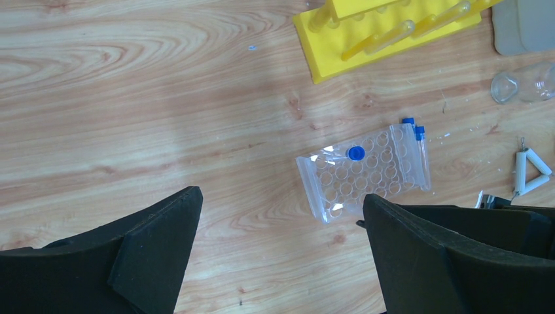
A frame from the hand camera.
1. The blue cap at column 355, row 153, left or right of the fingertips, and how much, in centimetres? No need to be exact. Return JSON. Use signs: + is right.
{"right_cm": 6}
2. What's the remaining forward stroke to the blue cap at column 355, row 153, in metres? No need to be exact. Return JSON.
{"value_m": 0.09}
